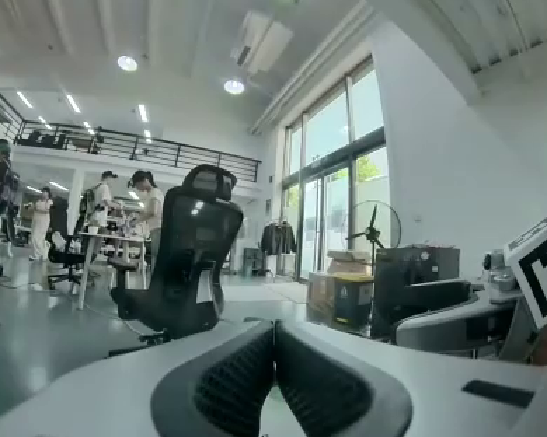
[request] If I'm looking through this camera, how far away is the black office chair near [183, 250], in m?
[reply] 0.95
[request] Which has the lower depth value, point [271, 44] or point [392, 136]?
[reply] point [392, 136]
[request] Please report the distance between the lens and point [131, 154]. Give it in m.
[reply] 5.21
[request] Depth order question: does point [128, 126] come after point [358, 247] going away from the camera?
[reply] yes
[request] Need depth of point [278, 269] from the camera. Give it in m.
[reply] 6.05
[request] What's the range from the camera to point [380, 168], in m?
[reply] 3.35
